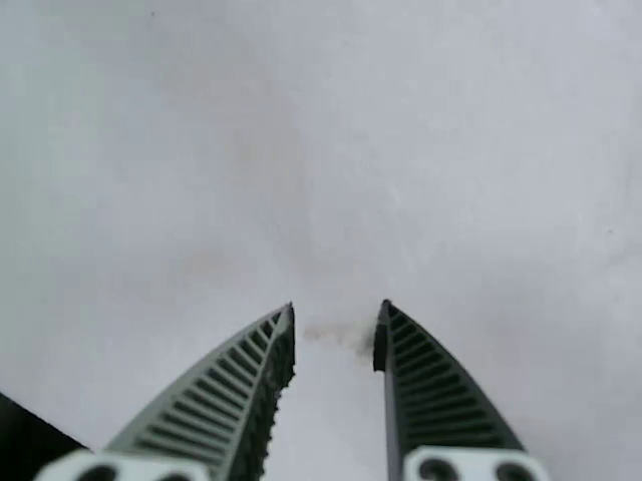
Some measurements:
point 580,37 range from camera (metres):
0.154
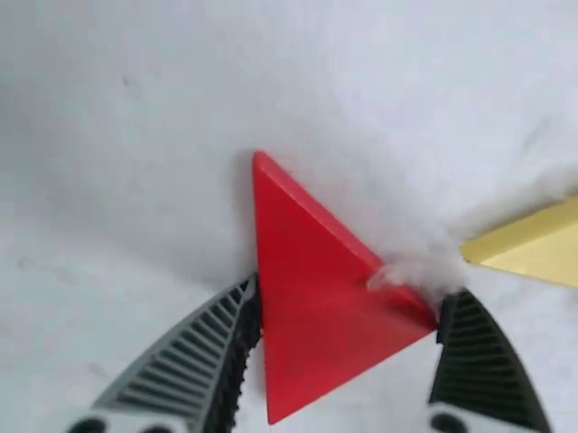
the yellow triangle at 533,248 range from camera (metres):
0.097
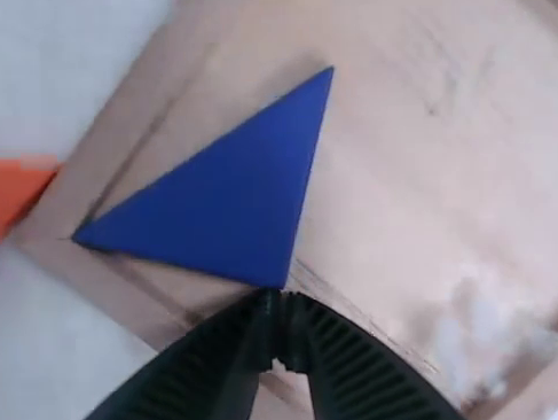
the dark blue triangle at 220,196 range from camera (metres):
0.118
